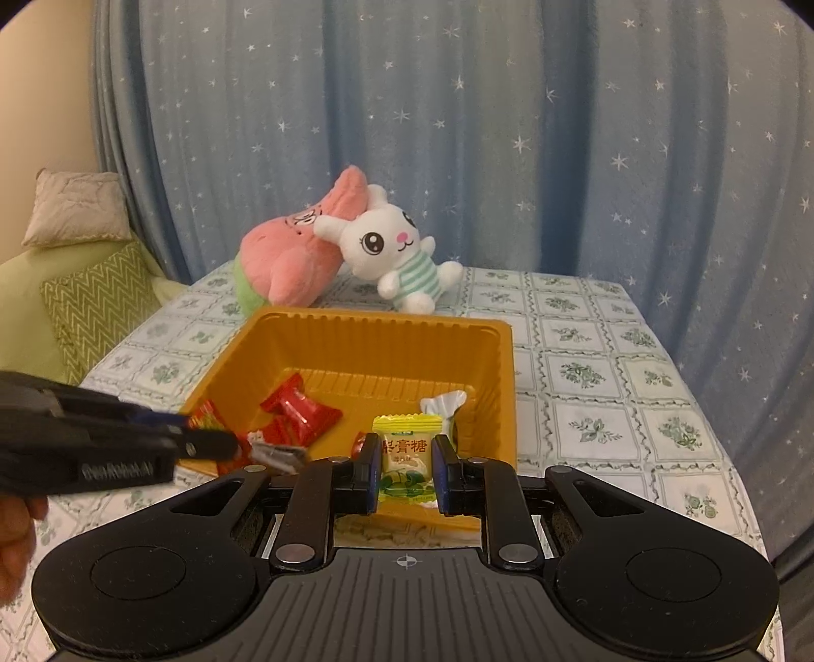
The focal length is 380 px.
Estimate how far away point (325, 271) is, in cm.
48.9
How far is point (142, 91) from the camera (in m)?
0.850
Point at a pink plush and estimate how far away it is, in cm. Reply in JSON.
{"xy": [290, 255], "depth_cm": 44.8}
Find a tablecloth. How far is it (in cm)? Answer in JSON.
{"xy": [585, 372], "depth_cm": 40.7}
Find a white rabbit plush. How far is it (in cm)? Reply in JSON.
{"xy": [392, 250], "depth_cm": 46.8}
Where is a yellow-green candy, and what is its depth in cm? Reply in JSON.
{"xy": [407, 453], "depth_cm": 13.8}
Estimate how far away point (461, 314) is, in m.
0.520
